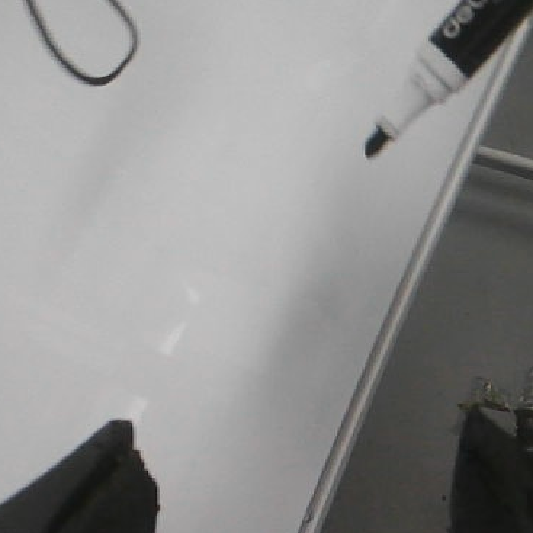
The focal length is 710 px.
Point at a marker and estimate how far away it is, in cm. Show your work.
Position in the image: (478, 23)
Edge pixels: (421, 46), (464, 85)
Size in pixels = √((464 - 421)² + (85 - 46)²) = 58 px
True size ≈ 1.5 cm
Distance from the camera = focal length × true size / size in pixels = 710 × 1.5 / 58 = 18.4 cm
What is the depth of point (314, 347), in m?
0.399
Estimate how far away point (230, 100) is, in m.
0.337
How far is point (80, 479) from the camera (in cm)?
8.9
